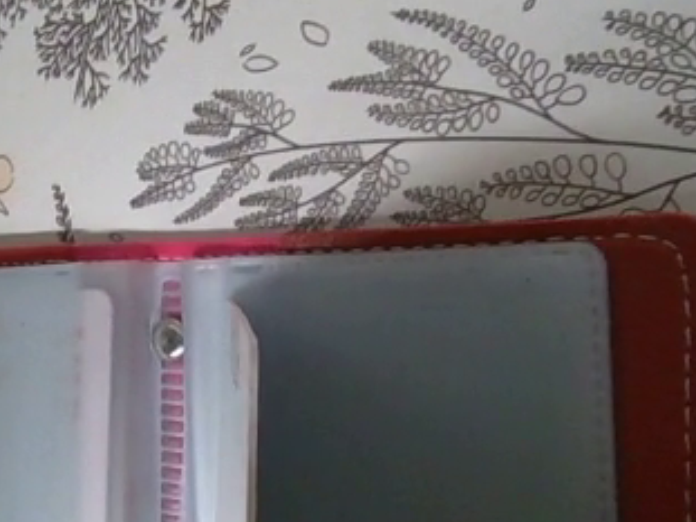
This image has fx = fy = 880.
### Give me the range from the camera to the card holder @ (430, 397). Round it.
I'd say 12 cm.

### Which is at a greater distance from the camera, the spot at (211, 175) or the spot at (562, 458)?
The spot at (211, 175) is more distant.

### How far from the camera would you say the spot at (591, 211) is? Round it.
11 cm or so.

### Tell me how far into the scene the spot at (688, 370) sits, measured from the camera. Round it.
It's roughly 10 cm from the lens.

